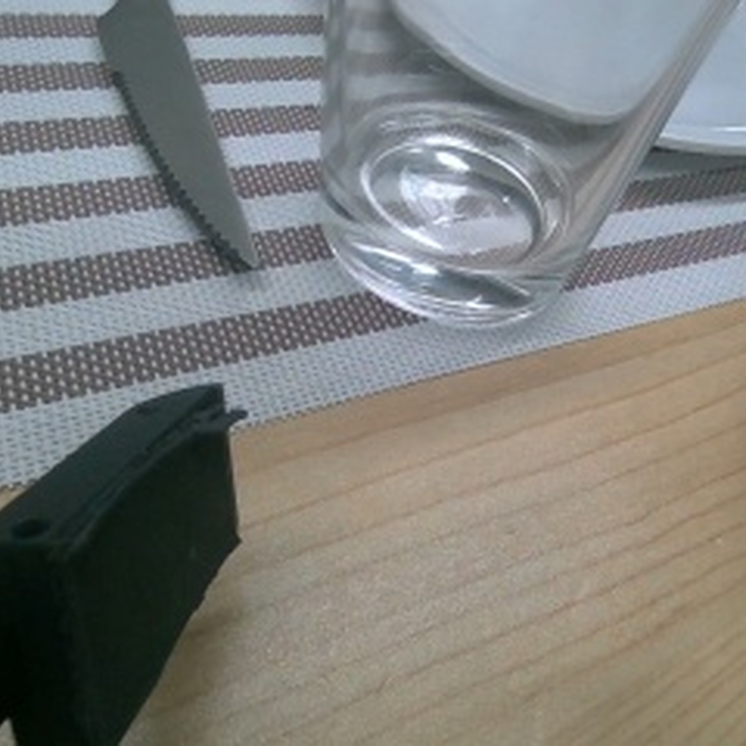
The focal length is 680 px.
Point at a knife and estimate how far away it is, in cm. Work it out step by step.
Location: (141, 38)
Opposite edges: (149, 149), (209, 124)
Span in pixels = sqrt((209 - 149)**2 + (149 - 124)**2) = 65 px
Actual span ~ 1.6 cm
Distance from the camera = focal length * actual span / span in pixels = 680 * 1.6 / 65 = 16.7 cm
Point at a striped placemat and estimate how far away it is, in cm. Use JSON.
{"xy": [69, 303], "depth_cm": 13.0}
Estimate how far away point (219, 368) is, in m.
0.131
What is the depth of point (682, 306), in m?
0.175
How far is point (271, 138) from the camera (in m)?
0.173
